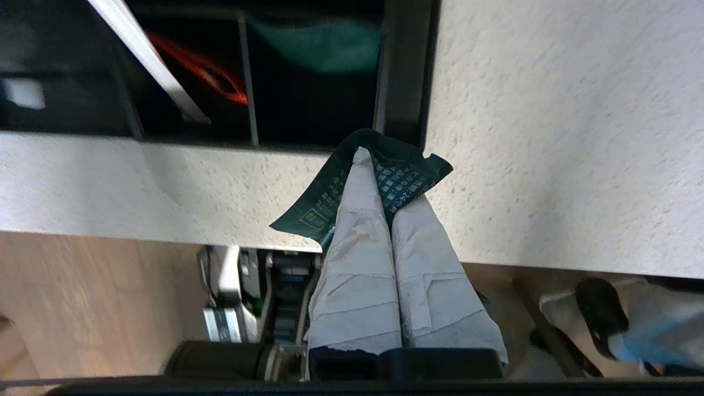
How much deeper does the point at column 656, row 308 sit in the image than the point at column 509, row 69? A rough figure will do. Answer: 75 cm
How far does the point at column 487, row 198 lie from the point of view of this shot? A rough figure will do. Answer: 28 cm
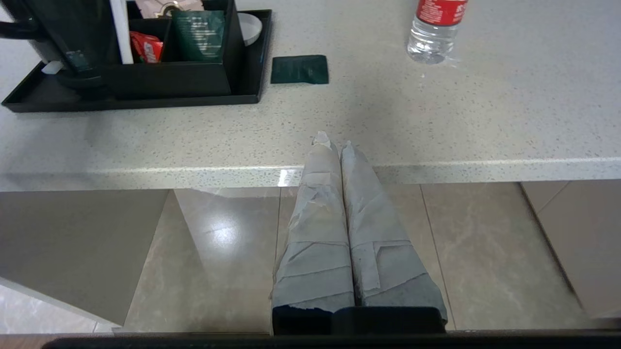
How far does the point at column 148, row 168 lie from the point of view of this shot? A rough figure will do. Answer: 36 cm
